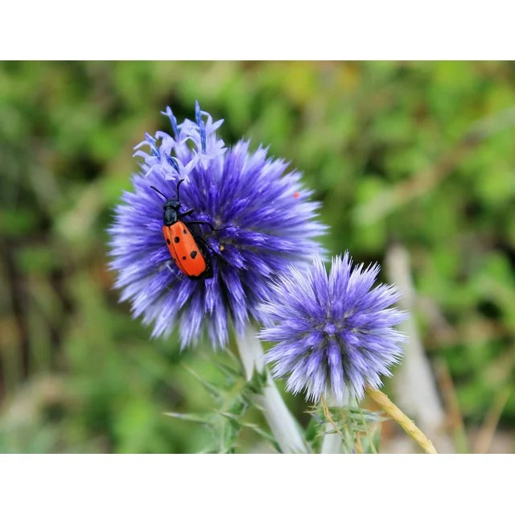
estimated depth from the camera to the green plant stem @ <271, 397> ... 16.7 centimeters
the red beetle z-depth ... 15.3 centimeters
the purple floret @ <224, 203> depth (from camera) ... 16.6 centimeters
